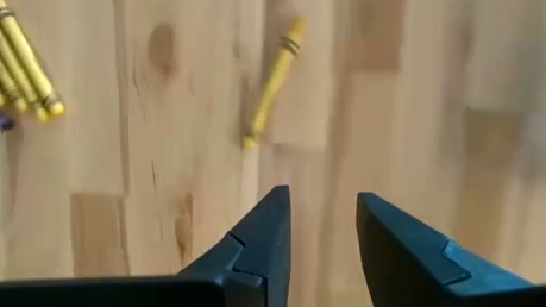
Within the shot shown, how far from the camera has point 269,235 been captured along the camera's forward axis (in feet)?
0.247

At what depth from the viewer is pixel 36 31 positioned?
0.257 m

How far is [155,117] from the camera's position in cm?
26.0

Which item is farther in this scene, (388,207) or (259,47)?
(259,47)

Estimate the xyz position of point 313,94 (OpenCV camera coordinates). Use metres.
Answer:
(0.026, -0.038, 0.246)

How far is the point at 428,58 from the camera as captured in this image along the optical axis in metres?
0.233

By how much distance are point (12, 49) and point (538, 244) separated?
37.1 cm

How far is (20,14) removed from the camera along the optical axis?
25.6cm

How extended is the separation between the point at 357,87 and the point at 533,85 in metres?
0.110

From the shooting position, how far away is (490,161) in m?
0.241

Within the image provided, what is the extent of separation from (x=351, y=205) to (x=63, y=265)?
0.694ft

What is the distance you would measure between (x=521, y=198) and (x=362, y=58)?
14.0 cm

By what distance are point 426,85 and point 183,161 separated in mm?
166

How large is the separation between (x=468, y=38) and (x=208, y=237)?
21.4cm

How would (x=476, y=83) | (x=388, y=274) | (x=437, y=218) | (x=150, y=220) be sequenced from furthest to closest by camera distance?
(x=150, y=220), (x=437, y=218), (x=476, y=83), (x=388, y=274)

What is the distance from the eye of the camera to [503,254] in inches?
9.94

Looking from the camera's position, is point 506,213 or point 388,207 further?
point 506,213

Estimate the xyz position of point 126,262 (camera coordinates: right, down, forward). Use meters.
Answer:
(-0.104, 0.077, 0.284)

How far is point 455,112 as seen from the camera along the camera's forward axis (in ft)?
0.780

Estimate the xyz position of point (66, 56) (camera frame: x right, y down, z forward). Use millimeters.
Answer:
(-135, -64, 259)

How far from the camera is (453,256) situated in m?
0.068

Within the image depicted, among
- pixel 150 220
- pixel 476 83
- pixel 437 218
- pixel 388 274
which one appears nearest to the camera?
pixel 388 274

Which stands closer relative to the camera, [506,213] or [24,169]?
[506,213]
